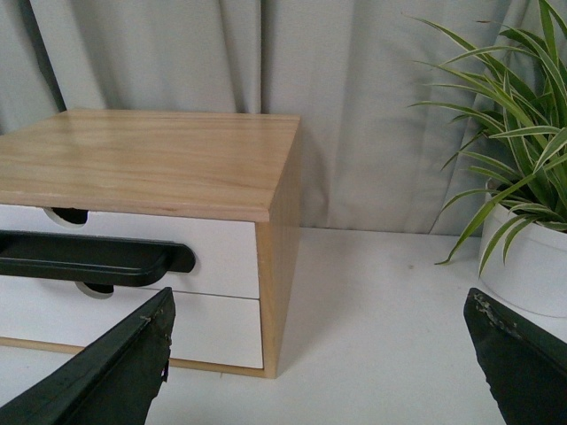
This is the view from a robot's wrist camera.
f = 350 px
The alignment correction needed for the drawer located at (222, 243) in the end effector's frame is 5.7 centimeters left and 8.9 centimeters down.
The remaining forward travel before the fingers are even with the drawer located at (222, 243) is 15.6 centimeters.
